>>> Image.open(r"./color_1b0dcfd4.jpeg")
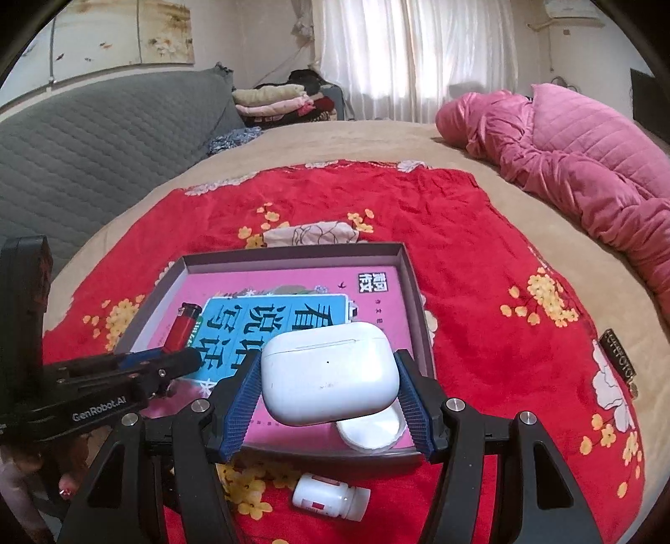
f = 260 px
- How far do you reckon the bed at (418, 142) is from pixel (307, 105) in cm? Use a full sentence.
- The 3D distance between the bed at (418, 142) and pixel (307, 105) comes to 106.1 centimeters.
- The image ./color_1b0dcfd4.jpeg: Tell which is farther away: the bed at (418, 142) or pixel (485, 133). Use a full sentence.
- When the bed at (418, 142) and pixel (485, 133) are compared by camera distance, the farther is the bed at (418, 142).
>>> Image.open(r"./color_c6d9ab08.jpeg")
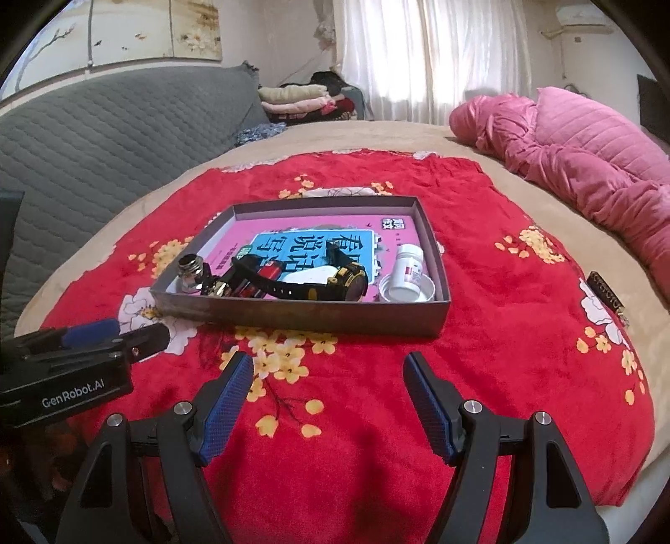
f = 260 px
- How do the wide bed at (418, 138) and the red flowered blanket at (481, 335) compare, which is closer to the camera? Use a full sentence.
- Between the wide bed at (418, 138) and the red flowered blanket at (481, 335), the one closer to the camera is the red flowered blanket.
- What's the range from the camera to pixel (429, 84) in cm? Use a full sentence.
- In this image, the depth of pixel (429, 84) is roughly 185.1 centimeters.
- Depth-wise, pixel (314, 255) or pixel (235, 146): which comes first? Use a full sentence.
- Out of pixel (314, 255) and pixel (235, 146), closest to the camera is pixel (314, 255).
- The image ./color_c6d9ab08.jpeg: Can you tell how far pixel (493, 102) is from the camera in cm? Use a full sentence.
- The depth of pixel (493, 102) is 63.9 centimeters.
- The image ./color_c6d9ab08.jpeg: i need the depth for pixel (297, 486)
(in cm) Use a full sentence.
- The scene depth at pixel (297, 486) is 12.2 centimeters.
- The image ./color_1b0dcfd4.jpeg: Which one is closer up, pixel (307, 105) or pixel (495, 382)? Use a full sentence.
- Between pixel (307, 105) and pixel (495, 382), the lens is nearest to pixel (495, 382).
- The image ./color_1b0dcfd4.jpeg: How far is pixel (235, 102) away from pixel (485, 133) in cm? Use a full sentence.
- Pixel (485, 133) lies at a distance from pixel (235, 102) of about 161.6 centimeters.
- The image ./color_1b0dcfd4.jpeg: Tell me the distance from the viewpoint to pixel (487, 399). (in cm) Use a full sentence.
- Pixel (487, 399) lies at roughly 17.1 centimeters from the camera.
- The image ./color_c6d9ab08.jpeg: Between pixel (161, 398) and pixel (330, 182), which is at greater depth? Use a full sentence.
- Of pixel (161, 398) and pixel (330, 182), the camera is farther from pixel (330, 182).
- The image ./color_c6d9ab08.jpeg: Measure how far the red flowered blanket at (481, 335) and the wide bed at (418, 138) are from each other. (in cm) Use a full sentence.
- Measured in 3D, the distance from the red flowered blanket at (481, 335) to the wide bed at (418, 138) is 103.6 centimeters.
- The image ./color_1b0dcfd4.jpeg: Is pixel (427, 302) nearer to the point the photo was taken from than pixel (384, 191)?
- Yes
